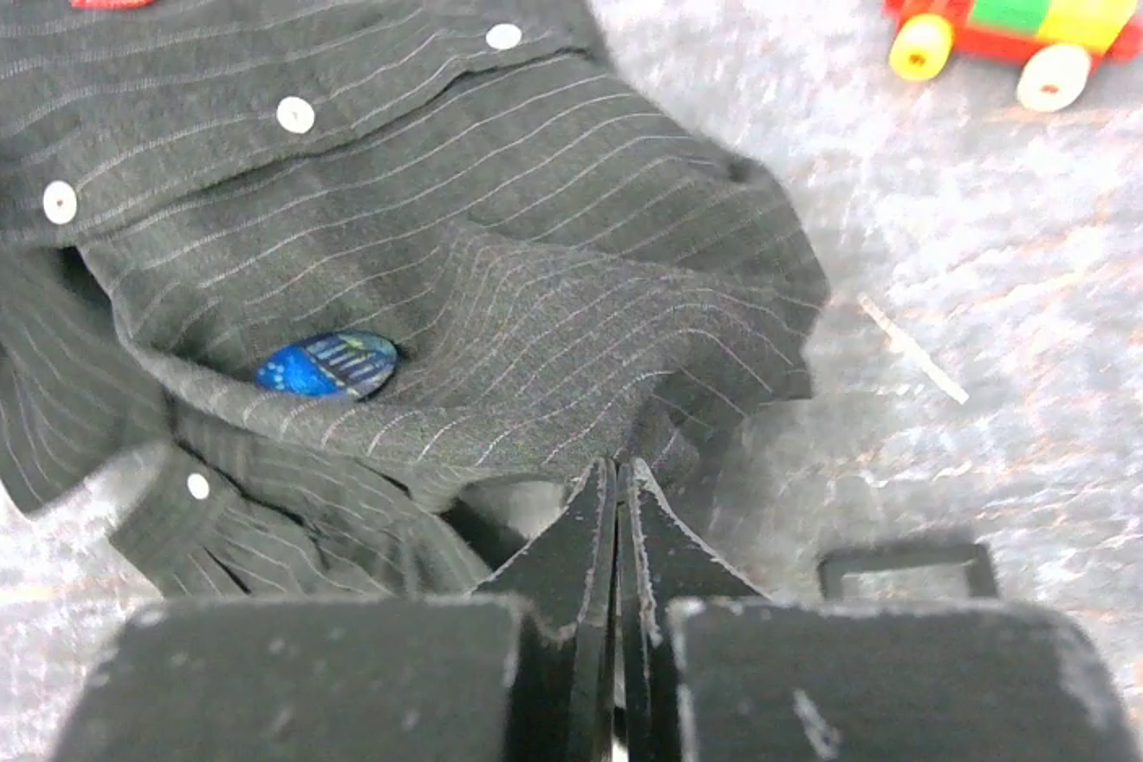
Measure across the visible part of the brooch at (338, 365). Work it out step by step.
Real size ≈ 4.2 cm
Endpoints: (262, 365), (397, 365)
Size in pixels = 397 - 262 = 135 px
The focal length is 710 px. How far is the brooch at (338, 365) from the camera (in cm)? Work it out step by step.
Depth = focal length * real size / size in pixels = 710 * 4.2 / 135 = 22.1 cm
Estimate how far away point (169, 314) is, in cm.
22.1
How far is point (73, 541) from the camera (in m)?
0.399
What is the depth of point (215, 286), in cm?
22.4
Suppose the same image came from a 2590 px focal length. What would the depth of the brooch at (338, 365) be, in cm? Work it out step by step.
Depth = focal length * real size / size in pixels = 2590 * 4.2 / 135 = 80.6 cm
